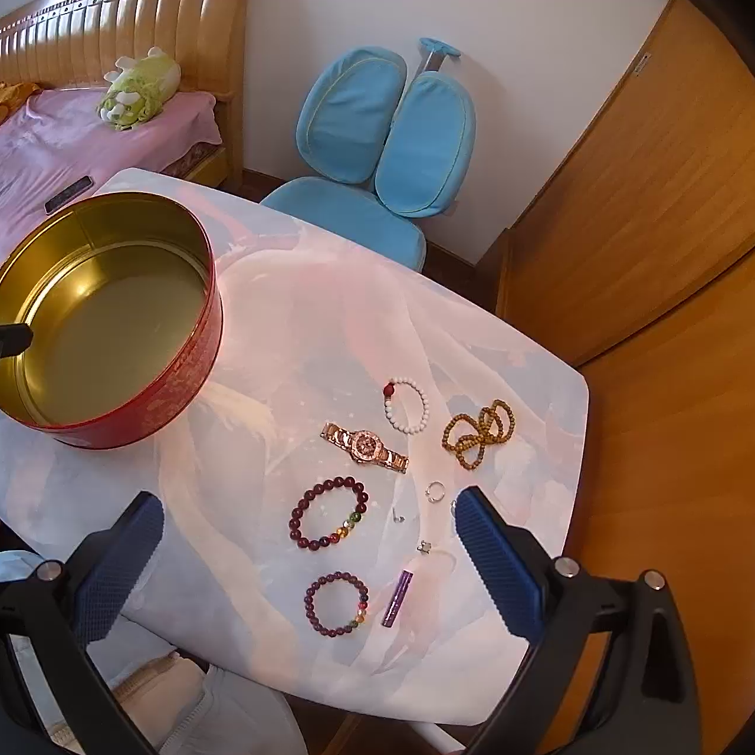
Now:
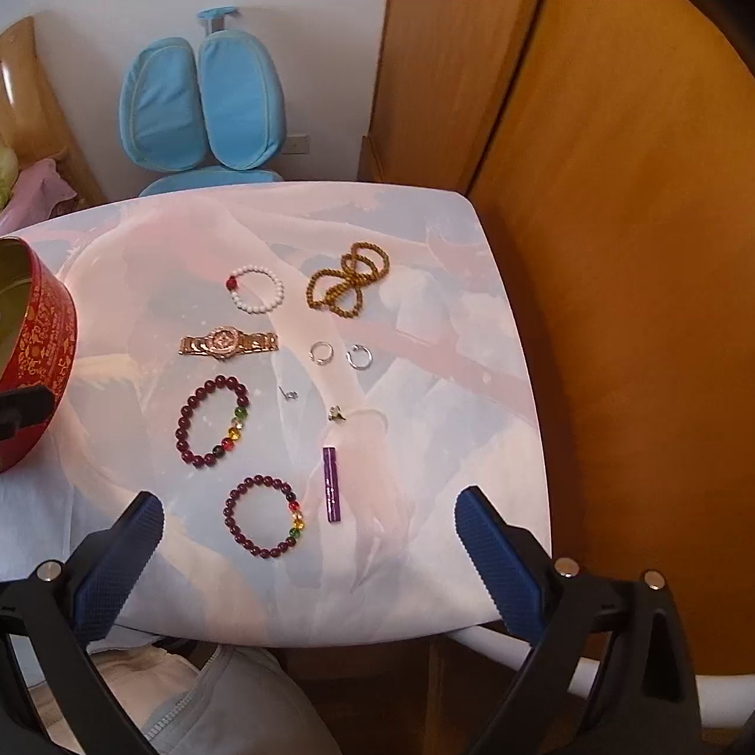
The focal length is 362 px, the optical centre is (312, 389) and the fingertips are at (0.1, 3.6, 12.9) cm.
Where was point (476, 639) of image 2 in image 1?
[432, 733]
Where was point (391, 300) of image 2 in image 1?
[501, 466]
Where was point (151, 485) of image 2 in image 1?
[250, 544]
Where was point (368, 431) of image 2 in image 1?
[439, 568]
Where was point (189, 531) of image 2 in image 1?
[268, 594]
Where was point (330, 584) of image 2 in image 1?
[358, 666]
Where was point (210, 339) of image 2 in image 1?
[354, 438]
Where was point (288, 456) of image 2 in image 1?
[374, 565]
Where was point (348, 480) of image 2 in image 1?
[409, 600]
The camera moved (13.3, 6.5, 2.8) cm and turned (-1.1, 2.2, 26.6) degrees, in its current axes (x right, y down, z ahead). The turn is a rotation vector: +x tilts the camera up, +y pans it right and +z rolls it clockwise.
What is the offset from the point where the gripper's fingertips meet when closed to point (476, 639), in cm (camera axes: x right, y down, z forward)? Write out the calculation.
Same point in image 1: (432, 733)
Lens distortion: too large to triangulate
Depth by eye ≈ 21.6 cm
Right of the camera ≈ 13.1 cm
Down from the camera ≈ 19.9 cm
Offset = (right, down, depth) - fingertips = (13.1, 19.9, 21.6) - (0.1, 3.6, 12.9) = (13.0, 16.3, 8.7) cm
Would the fingertips close on that exact spot? no
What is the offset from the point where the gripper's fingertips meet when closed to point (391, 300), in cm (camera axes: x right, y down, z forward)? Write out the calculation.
Same point in image 1: (501, 466)
Lens distortion: too large to triangulate
Depth by eye ≈ 33.6 cm
Right of the camera ≈ 7.6 cm
Down from the camera ≈ -8.6 cm
Offset = (right, down, depth) - fingertips = (7.6, -8.6, 33.6) - (0.1, 3.6, 12.9) = (7.5, -12.2, 20.7) cm
Would the fingertips close on that exact spot? no
